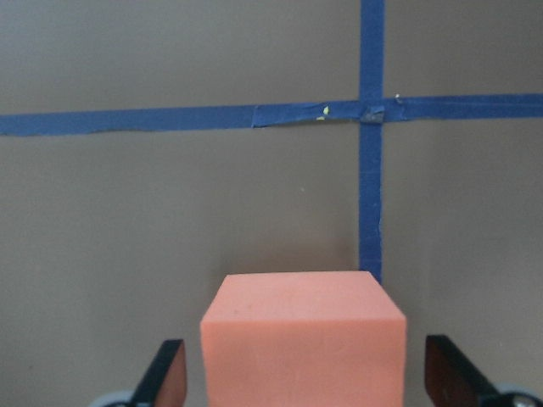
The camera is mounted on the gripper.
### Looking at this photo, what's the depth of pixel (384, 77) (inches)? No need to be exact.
7 in from the camera.

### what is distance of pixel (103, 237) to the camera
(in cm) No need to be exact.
18 cm, roughly.

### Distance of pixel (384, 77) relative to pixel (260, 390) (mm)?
Roughly 131 mm.

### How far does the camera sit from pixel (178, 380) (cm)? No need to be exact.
Around 14 cm.

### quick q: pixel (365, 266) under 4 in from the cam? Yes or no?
No

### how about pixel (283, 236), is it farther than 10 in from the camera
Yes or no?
No

